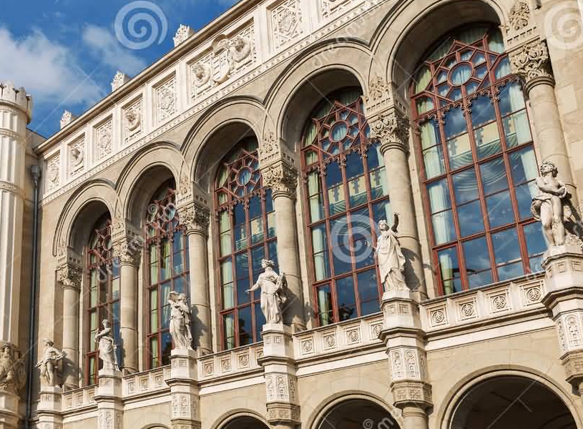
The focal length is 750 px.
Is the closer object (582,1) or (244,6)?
(582,1)

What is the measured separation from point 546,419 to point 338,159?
8663 millimetres

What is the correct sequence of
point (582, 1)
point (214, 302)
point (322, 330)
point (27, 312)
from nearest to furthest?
point (582, 1) → point (322, 330) → point (214, 302) → point (27, 312)

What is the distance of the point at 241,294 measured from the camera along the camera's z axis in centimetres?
2214

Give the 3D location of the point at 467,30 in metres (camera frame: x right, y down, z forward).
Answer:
(4.54, -4.75, 19.67)

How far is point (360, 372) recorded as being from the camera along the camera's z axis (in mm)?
17644

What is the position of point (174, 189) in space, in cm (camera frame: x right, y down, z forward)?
(-400, -84, 2564)

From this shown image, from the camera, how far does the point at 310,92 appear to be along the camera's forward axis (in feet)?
71.8

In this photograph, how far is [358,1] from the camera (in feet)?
68.9

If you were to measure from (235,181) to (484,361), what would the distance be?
1065 cm

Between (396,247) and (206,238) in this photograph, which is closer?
(396,247)

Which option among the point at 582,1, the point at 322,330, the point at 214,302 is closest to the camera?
the point at 582,1

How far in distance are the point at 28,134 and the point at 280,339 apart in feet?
55.5

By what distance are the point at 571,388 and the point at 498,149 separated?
6035mm

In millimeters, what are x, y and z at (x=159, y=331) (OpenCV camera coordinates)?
(-4248, 3774, 24110)

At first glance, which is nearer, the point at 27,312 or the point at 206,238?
the point at 206,238

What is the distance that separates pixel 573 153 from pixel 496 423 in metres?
6.99

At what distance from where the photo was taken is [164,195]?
85.3ft

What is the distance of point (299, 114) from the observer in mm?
22155

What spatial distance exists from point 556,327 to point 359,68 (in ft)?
29.3

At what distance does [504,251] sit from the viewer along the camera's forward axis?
17165 millimetres

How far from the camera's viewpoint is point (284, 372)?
60.9 ft

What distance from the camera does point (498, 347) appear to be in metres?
15.7
